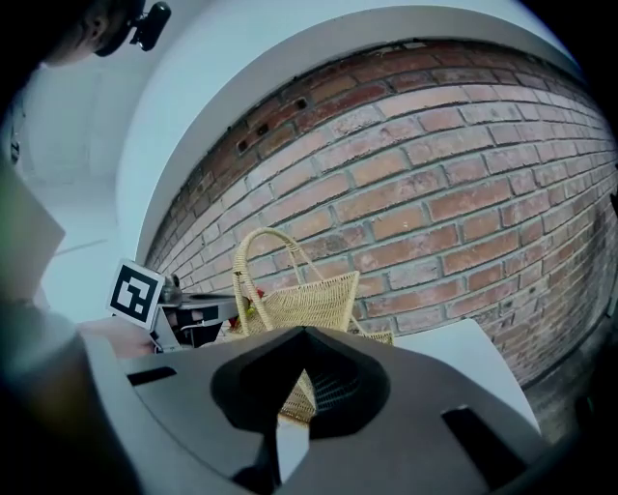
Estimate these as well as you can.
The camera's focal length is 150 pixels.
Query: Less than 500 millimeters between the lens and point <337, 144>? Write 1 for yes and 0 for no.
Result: 1
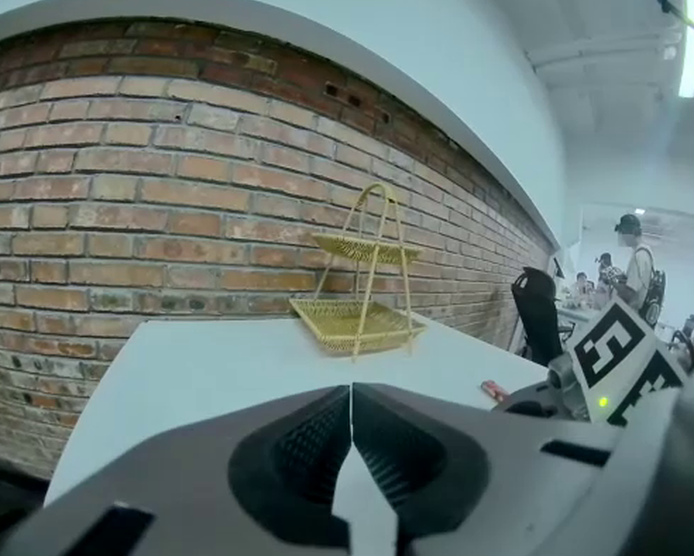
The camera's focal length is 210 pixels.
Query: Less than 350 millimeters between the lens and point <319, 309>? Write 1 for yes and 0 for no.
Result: 0
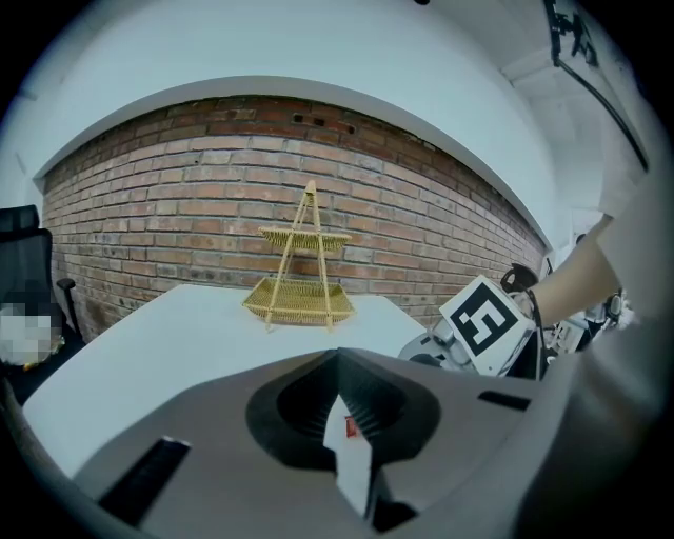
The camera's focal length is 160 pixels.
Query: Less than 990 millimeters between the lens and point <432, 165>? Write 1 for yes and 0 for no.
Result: 1
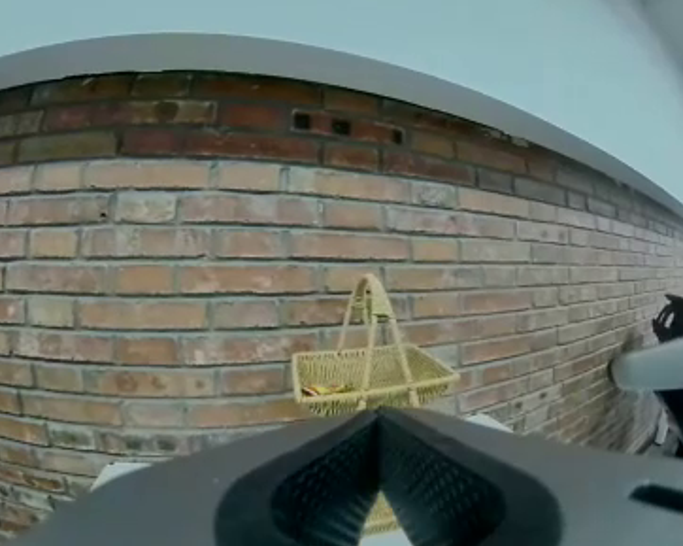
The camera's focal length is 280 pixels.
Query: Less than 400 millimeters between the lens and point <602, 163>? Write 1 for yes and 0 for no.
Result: 0
